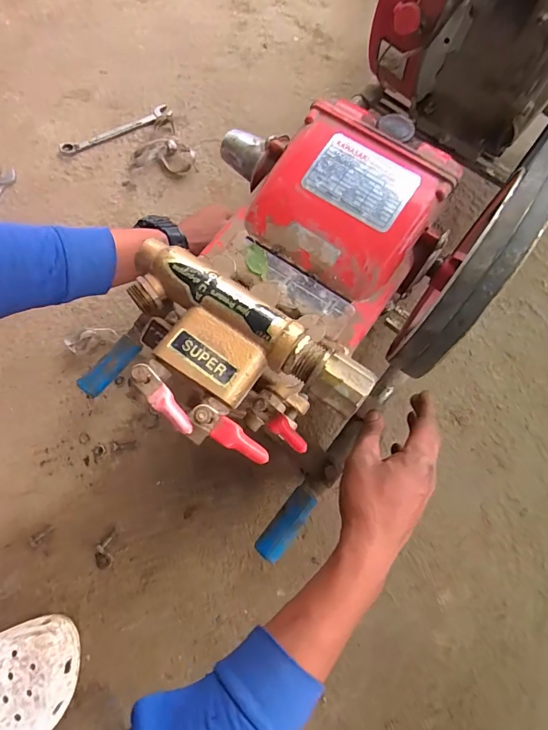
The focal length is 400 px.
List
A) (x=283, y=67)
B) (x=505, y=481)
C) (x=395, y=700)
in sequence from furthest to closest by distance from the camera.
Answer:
(x=283, y=67), (x=505, y=481), (x=395, y=700)

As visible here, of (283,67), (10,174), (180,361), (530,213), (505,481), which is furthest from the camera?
(283,67)

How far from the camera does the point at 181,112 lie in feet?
2.140

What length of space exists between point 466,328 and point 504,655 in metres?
0.429

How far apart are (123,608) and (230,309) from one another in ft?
1.382

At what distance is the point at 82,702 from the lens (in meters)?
0.440

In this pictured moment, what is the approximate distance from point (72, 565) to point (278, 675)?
0.314 metres

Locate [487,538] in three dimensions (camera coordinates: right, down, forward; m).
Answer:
(0.262, 0.213, 0.490)

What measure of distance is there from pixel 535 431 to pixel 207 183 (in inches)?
23.15

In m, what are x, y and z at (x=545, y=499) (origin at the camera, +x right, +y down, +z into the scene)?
(0.343, 0.170, 0.505)

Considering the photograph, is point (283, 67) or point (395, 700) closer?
point (395, 700)

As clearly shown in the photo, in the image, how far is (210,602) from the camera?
0.466 m

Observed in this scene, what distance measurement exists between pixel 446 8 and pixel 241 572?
25.91 inches

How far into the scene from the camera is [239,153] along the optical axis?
0.371 metres

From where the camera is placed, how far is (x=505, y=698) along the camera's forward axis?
1.485 feet

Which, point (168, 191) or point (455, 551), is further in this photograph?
point (168, 191)

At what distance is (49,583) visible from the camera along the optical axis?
47.2 cm

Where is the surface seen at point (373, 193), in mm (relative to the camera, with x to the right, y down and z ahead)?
(79, -136, 316)

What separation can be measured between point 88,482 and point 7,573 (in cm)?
13.2

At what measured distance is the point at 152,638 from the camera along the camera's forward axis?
460 mm

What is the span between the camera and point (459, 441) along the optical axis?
1.699 ft

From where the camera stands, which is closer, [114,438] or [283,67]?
[114,438]

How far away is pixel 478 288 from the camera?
265 mm
